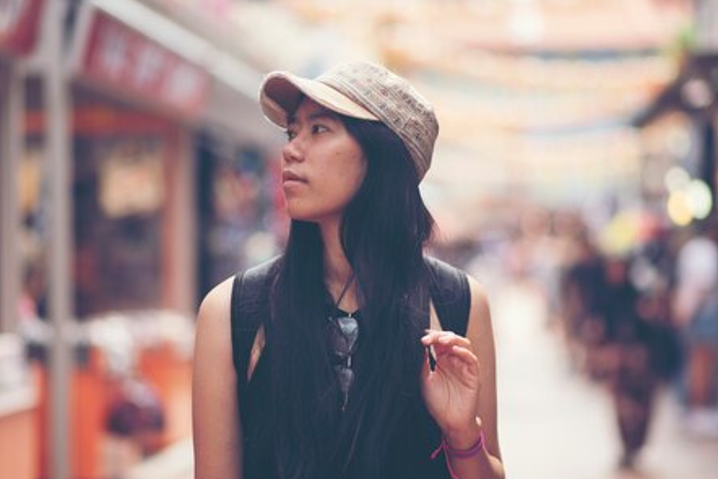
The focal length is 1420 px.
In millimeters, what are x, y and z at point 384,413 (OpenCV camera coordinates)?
(47, 326, 2654)

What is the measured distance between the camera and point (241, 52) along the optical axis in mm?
15583

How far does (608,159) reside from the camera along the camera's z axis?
3179cm

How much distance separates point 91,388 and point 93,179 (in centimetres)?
324

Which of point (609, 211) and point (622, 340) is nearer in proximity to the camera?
point (622, 340)

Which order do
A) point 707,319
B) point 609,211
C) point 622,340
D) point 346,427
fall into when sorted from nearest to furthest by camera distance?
1. point 346,427
2. point 622,340
3. point 707,319
4. point 609,211

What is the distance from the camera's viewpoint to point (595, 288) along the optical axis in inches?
623

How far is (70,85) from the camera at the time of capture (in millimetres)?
11296

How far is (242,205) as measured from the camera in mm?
16682

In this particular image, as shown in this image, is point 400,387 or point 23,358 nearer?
point 400,387

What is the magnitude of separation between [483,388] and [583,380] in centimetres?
1754

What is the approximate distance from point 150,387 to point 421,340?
8286 mm

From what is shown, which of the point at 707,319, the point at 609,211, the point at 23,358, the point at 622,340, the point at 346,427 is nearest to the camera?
the point at 346,427

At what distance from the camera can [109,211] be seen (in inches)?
523

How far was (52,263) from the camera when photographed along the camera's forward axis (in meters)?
9.95

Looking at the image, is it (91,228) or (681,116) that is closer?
(91,228)

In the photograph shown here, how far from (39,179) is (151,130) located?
1.37 m

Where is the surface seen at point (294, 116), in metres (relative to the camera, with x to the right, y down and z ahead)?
(-0.13, -0.25, 2.86)

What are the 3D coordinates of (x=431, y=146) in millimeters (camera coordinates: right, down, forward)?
(148, -190, 2906)

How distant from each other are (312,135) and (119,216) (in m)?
10.8

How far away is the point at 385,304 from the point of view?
2729 millimetres

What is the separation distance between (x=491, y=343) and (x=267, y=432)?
507mm

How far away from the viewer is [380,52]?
69.9ft
